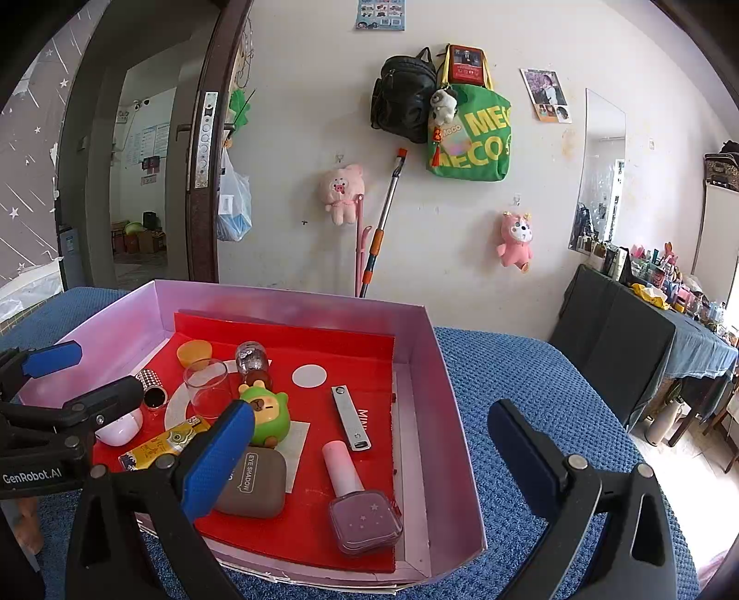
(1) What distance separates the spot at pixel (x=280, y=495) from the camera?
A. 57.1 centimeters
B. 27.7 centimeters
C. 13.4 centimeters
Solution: C
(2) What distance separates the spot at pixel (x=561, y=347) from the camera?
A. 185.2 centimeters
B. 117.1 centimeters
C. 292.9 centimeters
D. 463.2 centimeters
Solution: B
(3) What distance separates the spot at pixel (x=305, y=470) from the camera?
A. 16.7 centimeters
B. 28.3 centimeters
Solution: A
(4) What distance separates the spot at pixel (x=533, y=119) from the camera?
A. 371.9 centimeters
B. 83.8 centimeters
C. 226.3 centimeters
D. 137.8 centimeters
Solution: B
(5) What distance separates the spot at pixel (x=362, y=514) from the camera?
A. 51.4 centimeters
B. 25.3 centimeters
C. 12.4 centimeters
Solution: C
